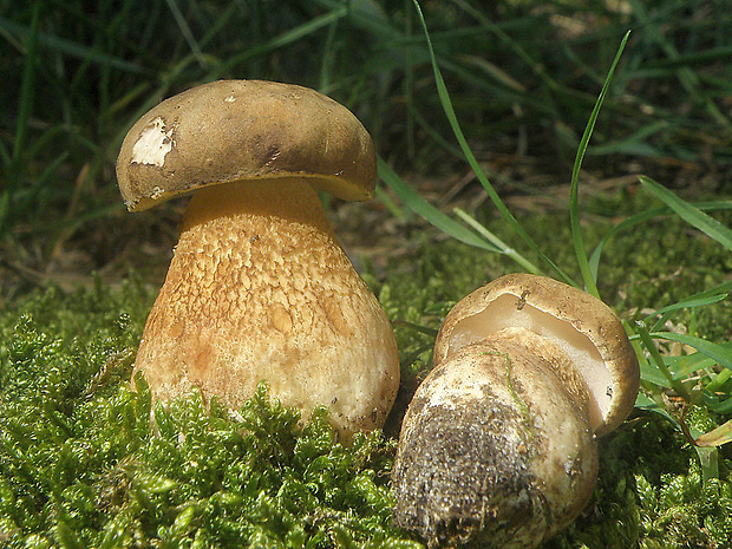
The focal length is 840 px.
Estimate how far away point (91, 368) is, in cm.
26.7
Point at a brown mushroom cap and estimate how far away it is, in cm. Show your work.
Position in the image: (244, 142)
Opposite edges: (122, 149), (370, 137)
Span in pixels = sqrt((370 - 122)^2 + (149 - 137)^2) = 248 px
Real span ≈ 6.8 cm
Depth = focal length * real span / span in pixels = 840 * 6.8 / 248 = 23.0 cm
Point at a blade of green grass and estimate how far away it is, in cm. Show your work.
Position in the image: (576, 180)
Opposite edges: (586, 288), (628, 31)
Span in pixels = sqrt((628 - 586)^2 + (288 - 31)^2) = 260 px
Real span ≈ 8.1 cm
Depth = focal length * real span / span in pixels = 840 * 8.1 / 260 = 26.2 cm
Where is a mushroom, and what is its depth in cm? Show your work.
Position in the image: (259, 250)
Opposite edges: (213, 84), (305, 417)
Span in pixels = sqrt((305 - 213)^2 + (417 - 84)^2) = 345 px
Real span ≈ 9.8 cm
Depth = focal length * real span / span in pixels = 840 * 9.8 / 345 = 23.9 cm
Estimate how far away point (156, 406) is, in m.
0.231
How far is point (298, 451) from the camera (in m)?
0.225
